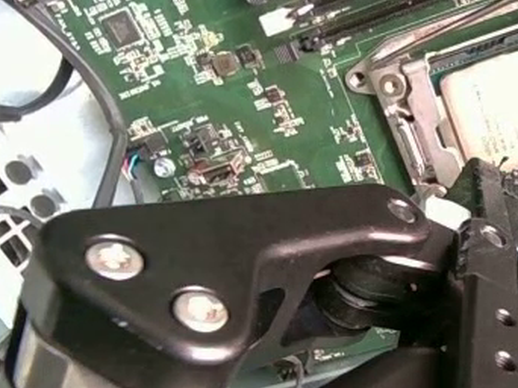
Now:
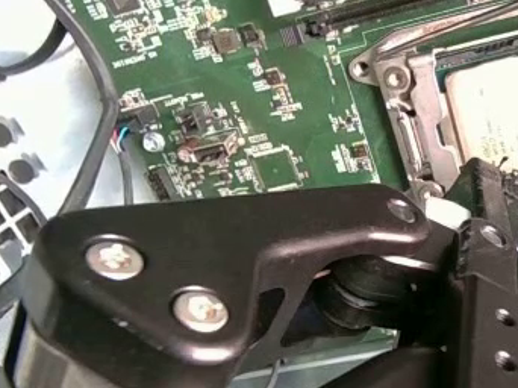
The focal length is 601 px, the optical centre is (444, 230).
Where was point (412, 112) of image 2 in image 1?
[411, 118]
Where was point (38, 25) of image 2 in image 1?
[46, 64]
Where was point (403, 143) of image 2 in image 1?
[405, 148]
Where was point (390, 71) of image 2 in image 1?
[385, 79]
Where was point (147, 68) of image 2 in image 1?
[152, 97]
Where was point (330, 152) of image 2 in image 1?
[335, 163]
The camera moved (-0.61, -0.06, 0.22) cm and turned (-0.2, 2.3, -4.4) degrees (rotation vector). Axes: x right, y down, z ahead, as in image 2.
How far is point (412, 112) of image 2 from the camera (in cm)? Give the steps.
In image 1: (411, 118)
Lens distortion: small
With the camera's turn undone = (411, 118) rotated by (0.2, -2.3, 4.4) degrees = (396, 112)
Disparity in x = 396 − 412 = -16 px
Pixels from centre = 396 − 444 = -48 px
Depth = (focal length × move right − pixels from centre × move ahead) ÷ disparity = (601 × (-0.61) − (-48) × 0.22) ÷ (-16) = (-366.61 − (-10.56)) ÷ (-16) = -356.05 ÷ (-16) = 22.3 cm
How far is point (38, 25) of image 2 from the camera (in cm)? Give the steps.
In image 1: (46, 64)
Lens distortion: too large to triangulate
Depth ≈ 22.0 cm
